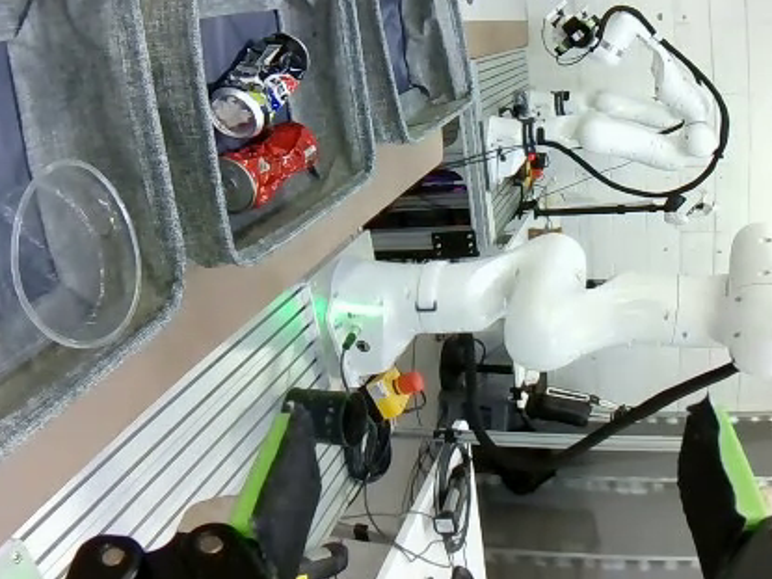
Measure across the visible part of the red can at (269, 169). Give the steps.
Actual size ≈ 4.5 cm
Endpoints: (255, 143), (279, 187)
Size in the image = sqrt((279 - 255)^2 + (187 - 143)^2) = 50 px
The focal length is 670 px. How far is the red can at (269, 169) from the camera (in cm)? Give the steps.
Distance = focal length * actual size / size in the image = 670 * 4.5 / 50 = 60.3 cm
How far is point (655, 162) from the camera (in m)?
2.017
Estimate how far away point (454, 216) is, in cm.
234.9
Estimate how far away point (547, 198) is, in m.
3.262
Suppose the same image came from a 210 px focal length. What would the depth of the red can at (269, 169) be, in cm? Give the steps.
Distance = focal length * actual size / size in the image = 210 * 4.5 / 50 = 18.9 cm
